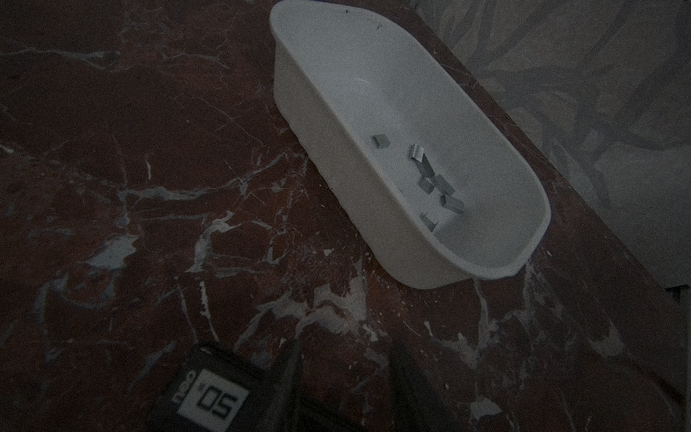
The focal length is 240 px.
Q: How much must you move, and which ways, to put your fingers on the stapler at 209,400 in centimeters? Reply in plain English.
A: You'd move 4.8 cm to the left, 0.8 cm down and 1.1 cm back.
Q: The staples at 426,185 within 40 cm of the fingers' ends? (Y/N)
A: Y
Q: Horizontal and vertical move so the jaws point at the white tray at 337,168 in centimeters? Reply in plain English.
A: Move the gripper 0.3 cm to the left and 3.9 cm up.
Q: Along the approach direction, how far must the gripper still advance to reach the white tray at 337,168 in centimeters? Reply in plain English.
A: About 10.4 cm along the axis.
